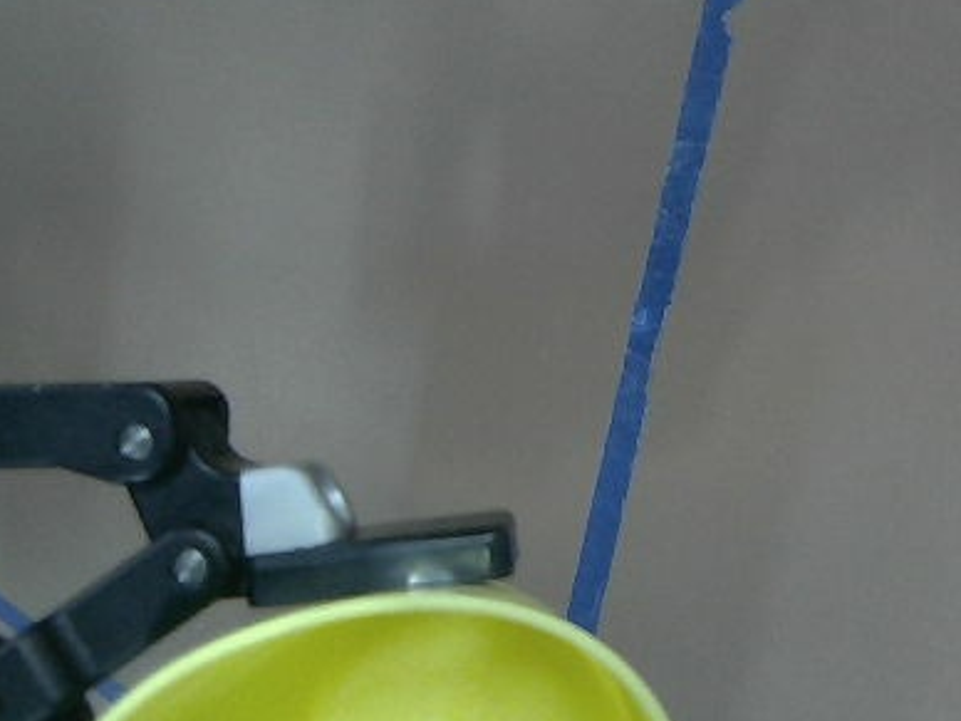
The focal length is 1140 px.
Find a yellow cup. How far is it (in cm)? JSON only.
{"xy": [419, 694], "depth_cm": 19.2}
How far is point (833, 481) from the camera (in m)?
0.28
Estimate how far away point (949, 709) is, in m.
0.27
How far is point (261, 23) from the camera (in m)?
0.37
